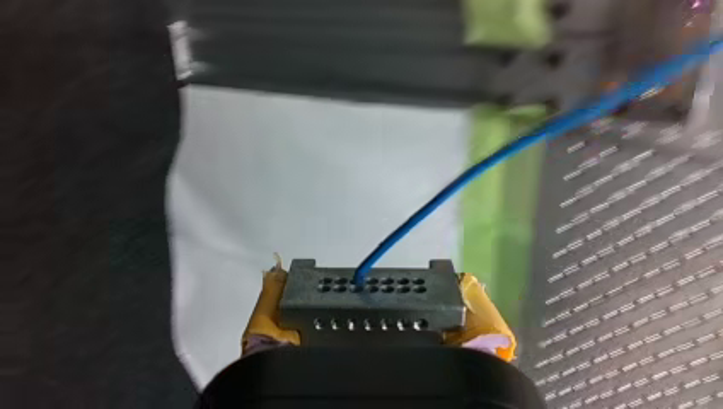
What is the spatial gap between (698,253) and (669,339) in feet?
0.23

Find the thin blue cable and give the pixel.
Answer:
(514, 144)

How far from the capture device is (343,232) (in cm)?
46.1

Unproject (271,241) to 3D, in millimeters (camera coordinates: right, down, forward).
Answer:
(-92, 22, 512)

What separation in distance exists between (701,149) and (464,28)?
166mm

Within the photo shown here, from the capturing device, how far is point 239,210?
1.706ft

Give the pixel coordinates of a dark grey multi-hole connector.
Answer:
(372, 290)

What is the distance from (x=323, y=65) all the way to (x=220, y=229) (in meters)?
0.22

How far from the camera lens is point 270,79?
0.45m

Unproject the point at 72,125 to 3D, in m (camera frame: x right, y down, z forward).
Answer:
(-0.239, -0.077, 0.423)

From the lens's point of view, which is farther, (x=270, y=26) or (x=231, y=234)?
(x=231, y=234)

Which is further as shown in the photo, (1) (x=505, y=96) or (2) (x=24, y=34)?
(2) (x=24, y=34)

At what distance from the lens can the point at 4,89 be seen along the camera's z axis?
1.221 ft

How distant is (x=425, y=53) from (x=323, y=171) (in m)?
0.14

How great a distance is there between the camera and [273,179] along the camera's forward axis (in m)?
0.48

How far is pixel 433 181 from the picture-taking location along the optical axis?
1.311ft

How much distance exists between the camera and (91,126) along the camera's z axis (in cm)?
43.7

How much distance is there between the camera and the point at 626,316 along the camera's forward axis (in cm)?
36.8

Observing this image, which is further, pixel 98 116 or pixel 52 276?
pixel 52 276
